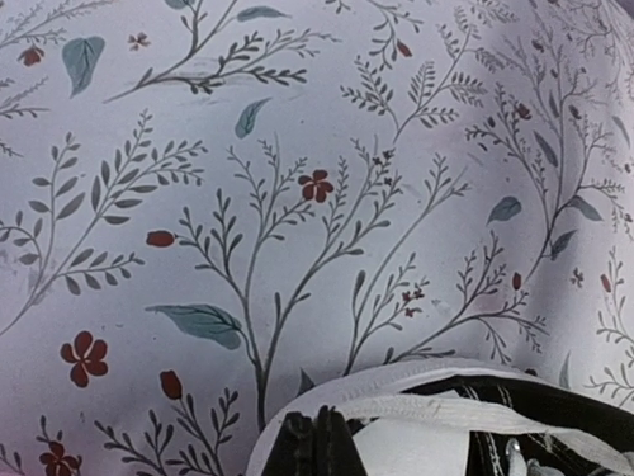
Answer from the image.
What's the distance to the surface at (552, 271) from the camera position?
19.0 centimeters
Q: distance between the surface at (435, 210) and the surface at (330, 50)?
9.1 centimeters
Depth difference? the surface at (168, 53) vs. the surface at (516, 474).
5.8 centimeters
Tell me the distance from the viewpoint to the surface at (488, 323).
16.9 centimeters
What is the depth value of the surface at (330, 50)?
19.5 centimeters
